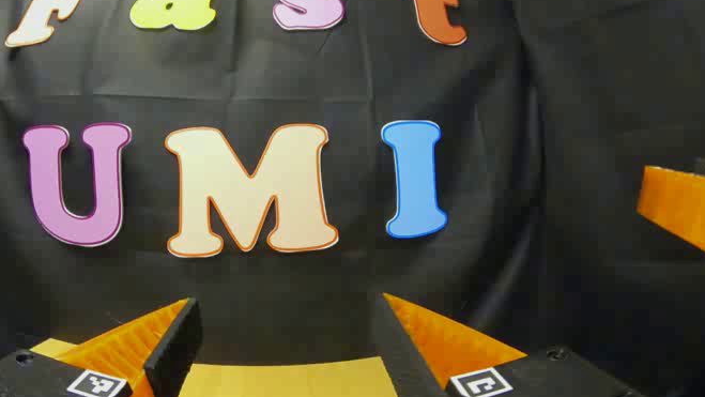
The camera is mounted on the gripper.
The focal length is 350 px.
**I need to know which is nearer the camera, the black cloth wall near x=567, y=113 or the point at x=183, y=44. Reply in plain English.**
The point at x=183, y=44 is closer.

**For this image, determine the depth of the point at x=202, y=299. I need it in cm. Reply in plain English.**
Roughly 65 centimetres.

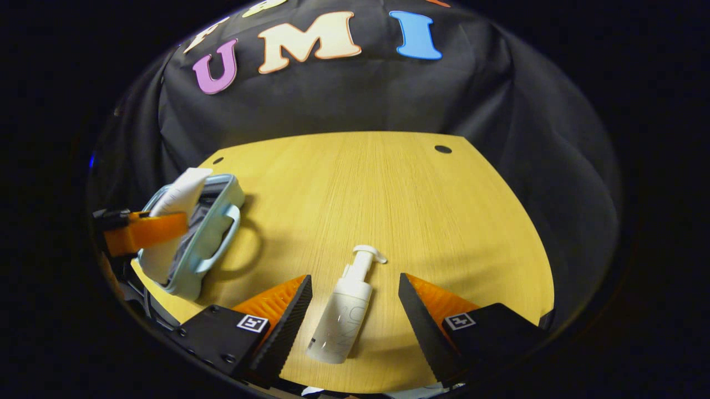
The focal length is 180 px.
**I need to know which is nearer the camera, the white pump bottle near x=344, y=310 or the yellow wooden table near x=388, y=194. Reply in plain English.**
The white pump bottle is closer.

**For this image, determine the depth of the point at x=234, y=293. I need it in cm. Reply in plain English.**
Roughly 20 centimetres.

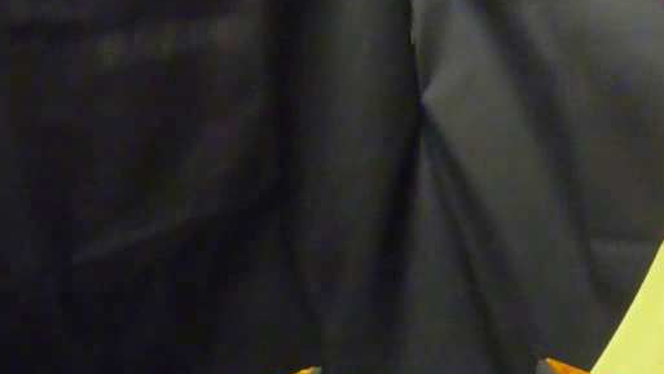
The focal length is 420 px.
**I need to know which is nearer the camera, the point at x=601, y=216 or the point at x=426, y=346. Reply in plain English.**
The point at x=601, y=216 is closer.

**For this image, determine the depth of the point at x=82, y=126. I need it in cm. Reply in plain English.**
Roughly 44 centimetres.

